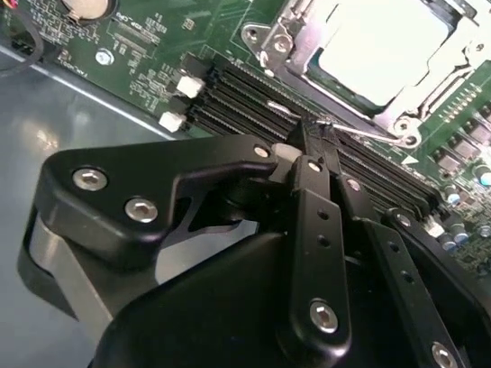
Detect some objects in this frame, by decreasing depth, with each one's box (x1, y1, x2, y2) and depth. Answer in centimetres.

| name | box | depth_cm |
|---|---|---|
| cylindrical capacitor | [477, 263, 488, 277] | 23.3 |
| cylindrical capacitor | [437, 233, 457, 252] | 21.4 |
| cylindrical capacitor | [450, 224, 469, 244] | 20.9 |
| cylindrical capacitor | [444, 186, 461, 205] | 19.2 |
| black ram slot | [189, 59, 443, 217] | 17.0 |

